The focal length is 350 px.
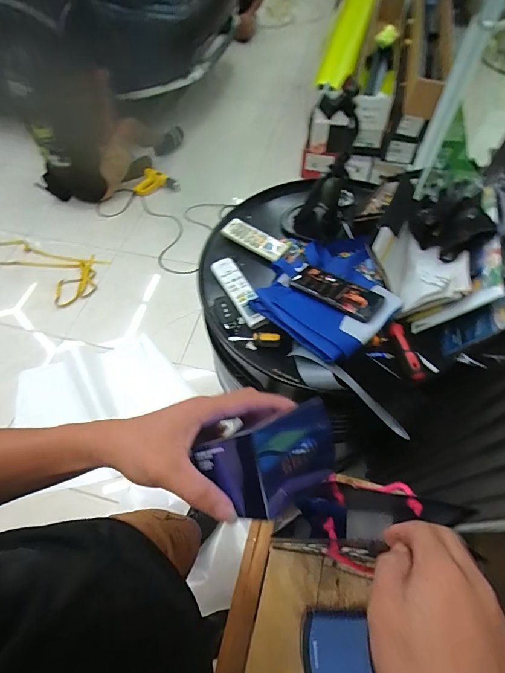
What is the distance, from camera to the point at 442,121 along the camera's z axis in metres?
1.585

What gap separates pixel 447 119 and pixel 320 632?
1.923 meters

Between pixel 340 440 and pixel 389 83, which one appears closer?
pixel 340 440

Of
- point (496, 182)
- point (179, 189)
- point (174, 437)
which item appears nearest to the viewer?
point (174, 437)

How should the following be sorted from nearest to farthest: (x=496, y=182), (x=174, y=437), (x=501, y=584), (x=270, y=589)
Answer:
1. (x=174, y=437)
2. (x=270, y=589)
3. (x=496, y=182)
4. (x=501, y=584)

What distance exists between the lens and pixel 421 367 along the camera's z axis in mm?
608

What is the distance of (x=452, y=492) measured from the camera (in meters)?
0.661

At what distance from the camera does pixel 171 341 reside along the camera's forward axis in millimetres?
1744

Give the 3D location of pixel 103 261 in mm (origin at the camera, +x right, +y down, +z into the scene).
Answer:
(-875, -438, 2054)

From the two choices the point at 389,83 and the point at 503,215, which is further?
the point at 389,83

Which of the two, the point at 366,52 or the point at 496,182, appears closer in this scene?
the point at 496,182

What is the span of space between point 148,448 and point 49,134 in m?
2.163

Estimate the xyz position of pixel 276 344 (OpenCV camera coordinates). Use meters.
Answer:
(0.044, 0.015, 0.641)

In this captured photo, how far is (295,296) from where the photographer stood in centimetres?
65.1

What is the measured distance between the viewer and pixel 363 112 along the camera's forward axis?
1.759 m

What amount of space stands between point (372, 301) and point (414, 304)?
0.229 feet

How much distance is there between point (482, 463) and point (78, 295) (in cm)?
187.3

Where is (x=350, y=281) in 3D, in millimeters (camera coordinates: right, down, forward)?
(189, -106, 673)

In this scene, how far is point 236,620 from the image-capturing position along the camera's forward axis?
585 mm

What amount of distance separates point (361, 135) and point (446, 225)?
5.298ft

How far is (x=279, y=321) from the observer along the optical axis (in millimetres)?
612

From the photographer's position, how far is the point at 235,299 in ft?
2.267

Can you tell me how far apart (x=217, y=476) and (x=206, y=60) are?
2679mm
